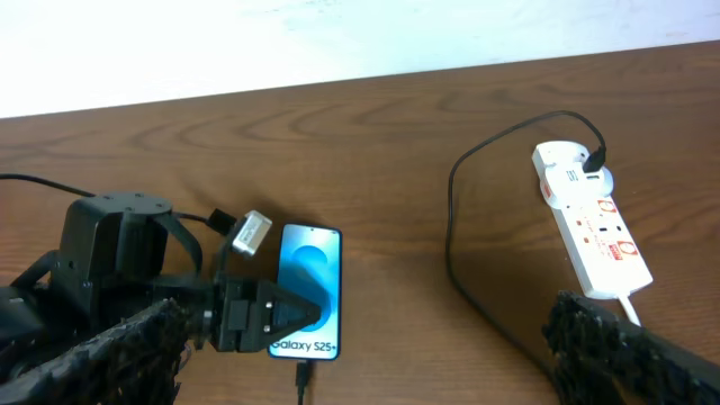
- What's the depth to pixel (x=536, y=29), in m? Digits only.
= 0.570
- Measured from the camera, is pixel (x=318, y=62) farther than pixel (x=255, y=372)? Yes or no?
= yes
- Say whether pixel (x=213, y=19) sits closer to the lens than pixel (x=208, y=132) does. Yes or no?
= yes
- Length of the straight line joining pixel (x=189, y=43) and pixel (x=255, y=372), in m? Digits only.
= 0.498
